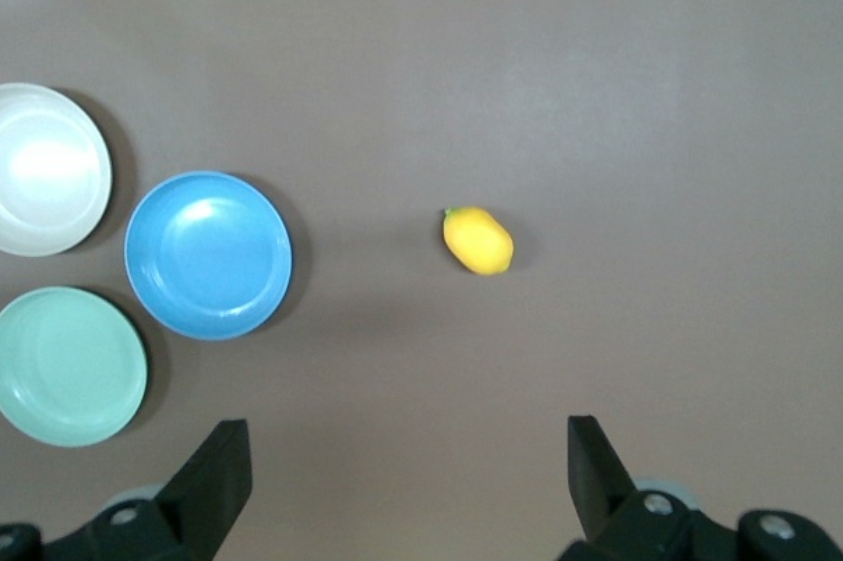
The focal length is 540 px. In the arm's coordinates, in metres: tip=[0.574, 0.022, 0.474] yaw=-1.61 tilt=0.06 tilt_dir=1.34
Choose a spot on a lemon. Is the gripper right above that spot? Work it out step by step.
Lemon: at (478, 240)
Going straight down, the gripper lands at: (455, 240)
Gap right in the image ≈ 0.026 m
Gap up in the image ≈ 0.001 m
Image right, in the arm's axes = (cos(yaw), sin(yaw)) = (cos(-1.61), sin(-1.61)) = (-0.039, -0.999)
Image up, in the arm's axes = (-sin(yaw), cos(yaw)) = (0.999, -0.039)
Move = gap right * image right + gap up * image up = 0.026 * (-0.039, -0.999) + 0.001 * (0.999, -0.039) = (0.000, -0.026) m
Target = tip + move = (0.574, 0.022) + (0.000, -0.026) = (0.574, -0.004) m
Distance to move = sqrt(0.000^2 + (-0.026)^2) = 0.026 m
Lined up (within 0.02 m)? 0.026 >= 0.02, so no
